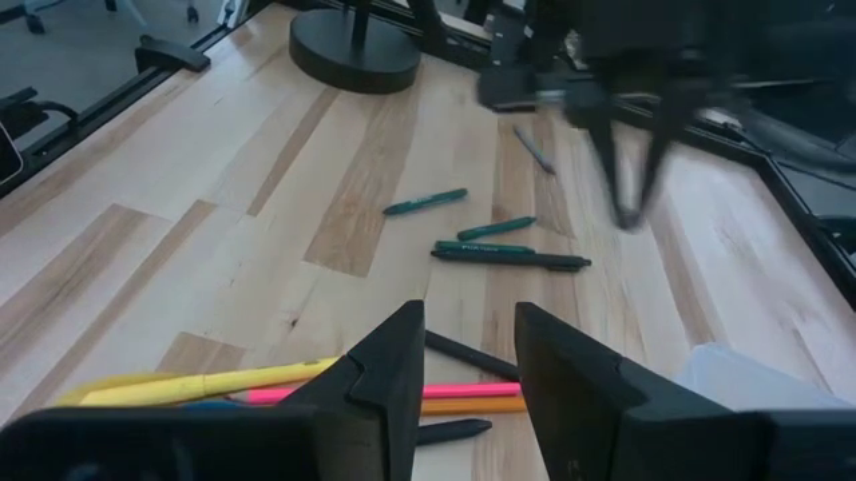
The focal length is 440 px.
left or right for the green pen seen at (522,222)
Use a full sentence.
To center on the green pen seen at (522,222), the arm must translate right.
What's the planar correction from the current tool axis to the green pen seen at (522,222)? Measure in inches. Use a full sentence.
In the gripper frame, pointing the fingers straight at the green pen seen at (522,222) calls for a shift of 2.8 inches to the right and 2.5 inches down.
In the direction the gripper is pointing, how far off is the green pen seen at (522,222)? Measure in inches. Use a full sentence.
Along where the gripper points, the separation between its tips and the green pen seen at (522,222) is 10.8 inches.
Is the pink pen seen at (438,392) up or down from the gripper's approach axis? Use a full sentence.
In the end effector's frame, pointing straight at the pink pen seen at (438,392) requires the gripper to move down.
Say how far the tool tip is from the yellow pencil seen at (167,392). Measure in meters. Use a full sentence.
The gap from the gripper tips to the yellow pencil seen at (167,392) is around 0.180 meters.
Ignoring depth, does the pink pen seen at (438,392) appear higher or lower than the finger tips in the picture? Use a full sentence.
The pink pen seen at (438,392) is lower in the picture.
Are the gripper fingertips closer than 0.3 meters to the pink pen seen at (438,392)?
Yep.
